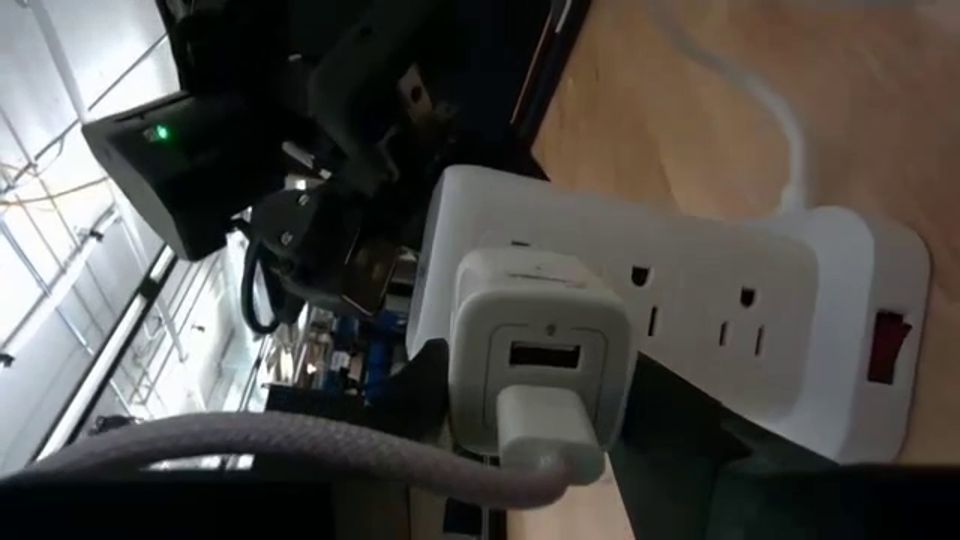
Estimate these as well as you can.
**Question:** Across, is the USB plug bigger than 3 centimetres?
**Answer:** no

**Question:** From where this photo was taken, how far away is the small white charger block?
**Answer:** roughly 7.8 centimetres

